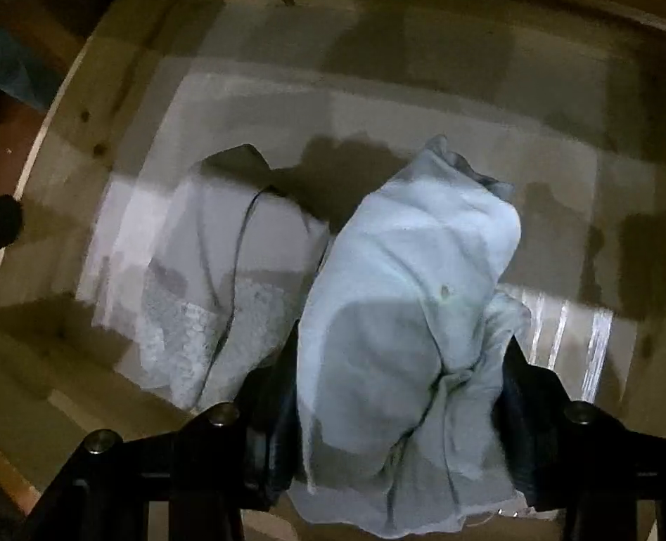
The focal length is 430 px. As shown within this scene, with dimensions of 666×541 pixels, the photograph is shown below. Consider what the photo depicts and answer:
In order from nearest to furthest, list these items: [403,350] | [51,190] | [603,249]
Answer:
[403,350] → [603,249] → [51,190]

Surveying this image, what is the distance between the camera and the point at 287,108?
270 mm

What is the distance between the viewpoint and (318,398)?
4.00 inches

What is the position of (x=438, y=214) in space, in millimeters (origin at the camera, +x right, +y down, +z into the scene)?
(27, -14, 109)

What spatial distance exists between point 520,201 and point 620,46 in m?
0.133

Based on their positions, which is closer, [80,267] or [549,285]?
[549,285]

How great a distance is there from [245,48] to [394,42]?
11.2cm

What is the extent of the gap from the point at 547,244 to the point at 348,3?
21.2 centimetres

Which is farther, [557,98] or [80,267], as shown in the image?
[80,267]

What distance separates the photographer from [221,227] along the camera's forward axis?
216mm

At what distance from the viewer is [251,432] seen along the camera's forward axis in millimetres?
91

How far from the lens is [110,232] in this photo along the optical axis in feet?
0.947

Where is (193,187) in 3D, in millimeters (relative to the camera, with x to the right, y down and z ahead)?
(-75, -41, 219)

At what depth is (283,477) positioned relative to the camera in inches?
3.67

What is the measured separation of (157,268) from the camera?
0.731 feet

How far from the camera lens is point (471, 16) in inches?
9.53

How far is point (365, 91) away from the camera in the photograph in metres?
0.259

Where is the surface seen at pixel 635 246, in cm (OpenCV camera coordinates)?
(17.0, -0.9, 20.4)

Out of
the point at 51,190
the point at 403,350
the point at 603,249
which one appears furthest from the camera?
the point at 51,190

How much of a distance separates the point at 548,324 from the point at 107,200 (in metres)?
0.307

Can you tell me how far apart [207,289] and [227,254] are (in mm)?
21

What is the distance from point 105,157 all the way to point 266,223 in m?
0.170

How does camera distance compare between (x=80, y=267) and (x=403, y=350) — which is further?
(x=80, y=267)
